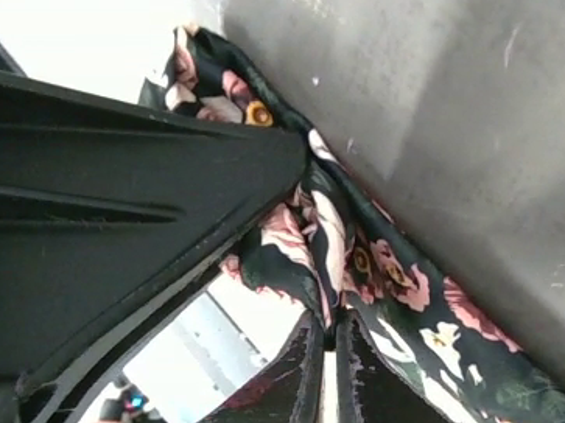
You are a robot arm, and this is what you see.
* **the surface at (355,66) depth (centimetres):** 12.2
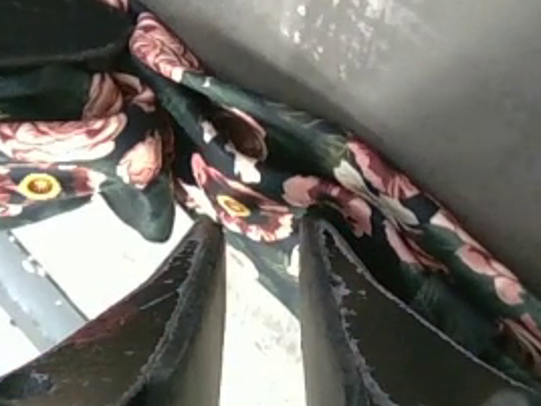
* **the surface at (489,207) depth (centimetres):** 11.4
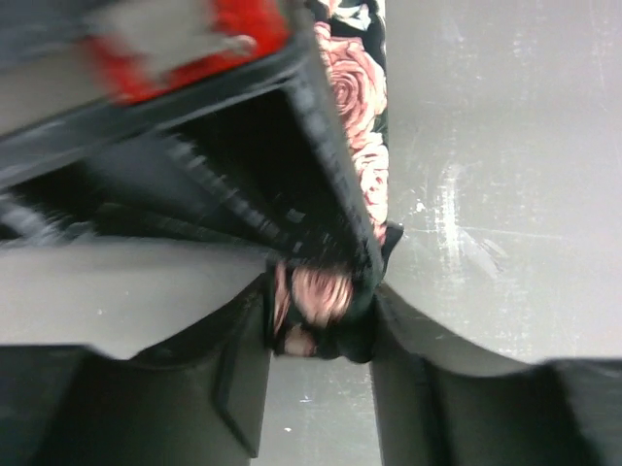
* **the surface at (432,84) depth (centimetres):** 13.6
